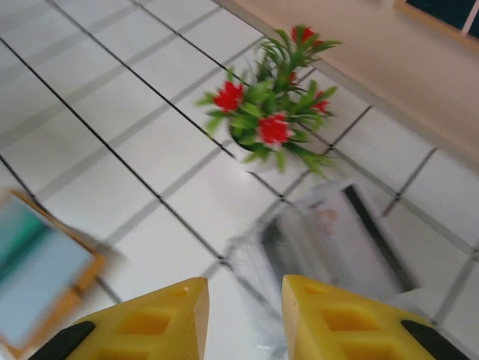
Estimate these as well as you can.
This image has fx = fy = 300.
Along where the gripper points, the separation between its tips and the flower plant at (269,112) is 19 centimeters.
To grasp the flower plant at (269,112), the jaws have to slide right.
